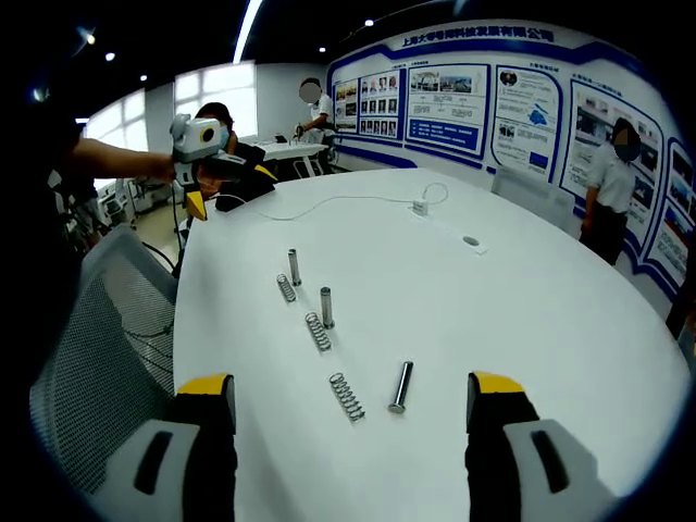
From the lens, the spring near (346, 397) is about 0.20 m away.
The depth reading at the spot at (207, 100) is 2.73 m.
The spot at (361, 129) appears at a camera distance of 3.30 m.
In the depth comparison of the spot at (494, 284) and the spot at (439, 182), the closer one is the spot at (494, 284).
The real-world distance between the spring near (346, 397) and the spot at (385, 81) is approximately 3.56 m.
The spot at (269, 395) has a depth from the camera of 0.20 m.
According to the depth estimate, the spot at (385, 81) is 2.39 m from the camera.
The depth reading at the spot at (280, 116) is 3.58 m.
